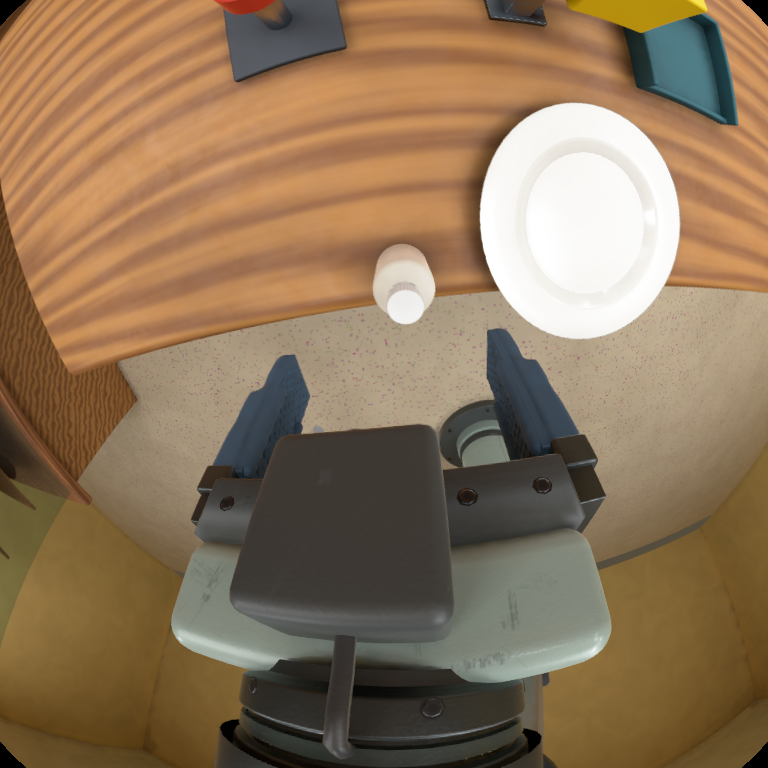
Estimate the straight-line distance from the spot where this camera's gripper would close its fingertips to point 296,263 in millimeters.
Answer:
204

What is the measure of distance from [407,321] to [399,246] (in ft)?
0.33

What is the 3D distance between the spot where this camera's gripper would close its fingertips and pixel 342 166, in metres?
0.21

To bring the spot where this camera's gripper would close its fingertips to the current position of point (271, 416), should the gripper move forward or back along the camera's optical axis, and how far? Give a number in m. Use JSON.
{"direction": "back", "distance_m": 0.039}

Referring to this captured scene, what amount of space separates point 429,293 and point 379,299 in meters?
0.04

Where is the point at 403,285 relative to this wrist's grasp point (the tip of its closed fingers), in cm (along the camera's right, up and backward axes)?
(0.9, 5.9, -5.5)

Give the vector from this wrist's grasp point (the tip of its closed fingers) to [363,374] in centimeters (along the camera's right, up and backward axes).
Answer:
(-9.5, 3.2, -124.9)

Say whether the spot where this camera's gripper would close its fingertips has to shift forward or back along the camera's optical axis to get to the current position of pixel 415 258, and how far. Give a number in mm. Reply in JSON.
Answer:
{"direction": "forward", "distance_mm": 81}

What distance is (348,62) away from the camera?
178 millimetres

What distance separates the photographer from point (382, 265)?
23.8cm

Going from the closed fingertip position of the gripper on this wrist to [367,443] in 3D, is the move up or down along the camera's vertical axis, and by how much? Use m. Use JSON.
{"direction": "down", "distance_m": 0.020}

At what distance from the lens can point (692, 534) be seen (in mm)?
2987

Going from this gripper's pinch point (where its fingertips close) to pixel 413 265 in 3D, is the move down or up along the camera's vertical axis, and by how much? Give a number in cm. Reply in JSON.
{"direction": "up", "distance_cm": 7.9}

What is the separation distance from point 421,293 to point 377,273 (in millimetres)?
40

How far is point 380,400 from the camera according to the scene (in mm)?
1491

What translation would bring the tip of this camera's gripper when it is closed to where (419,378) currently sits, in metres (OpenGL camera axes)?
(0.155, 0.015, -1.253)

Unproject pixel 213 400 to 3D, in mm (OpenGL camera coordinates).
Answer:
(-915, -89, -1530)

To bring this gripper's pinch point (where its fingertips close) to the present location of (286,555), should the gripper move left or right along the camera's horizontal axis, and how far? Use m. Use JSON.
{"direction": "left", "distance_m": 0.018}

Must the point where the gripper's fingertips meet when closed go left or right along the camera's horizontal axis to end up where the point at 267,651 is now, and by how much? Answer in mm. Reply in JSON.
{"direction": "left", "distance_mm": 26}

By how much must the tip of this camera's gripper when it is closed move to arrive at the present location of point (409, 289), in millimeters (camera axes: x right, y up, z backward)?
(13, 54, -49)
